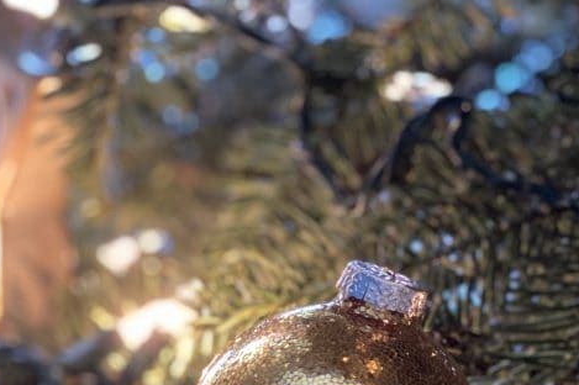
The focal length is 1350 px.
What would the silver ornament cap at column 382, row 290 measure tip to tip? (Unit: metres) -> 0.024
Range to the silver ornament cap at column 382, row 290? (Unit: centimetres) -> 35.2
